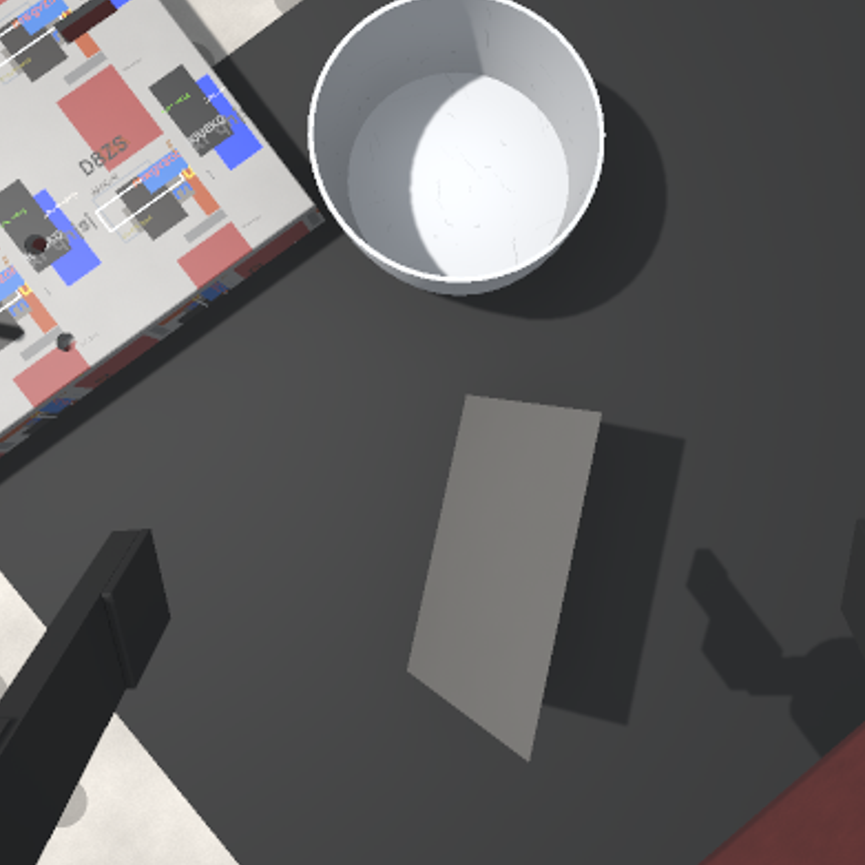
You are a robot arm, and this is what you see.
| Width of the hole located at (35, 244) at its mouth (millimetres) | 8 mm |
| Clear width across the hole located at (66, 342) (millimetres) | 8 mm |
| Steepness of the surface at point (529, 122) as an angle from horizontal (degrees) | 1 degree |
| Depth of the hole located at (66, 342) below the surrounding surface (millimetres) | 7 mm |
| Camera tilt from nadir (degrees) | 2 degrees |
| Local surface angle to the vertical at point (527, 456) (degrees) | 28 degrees |
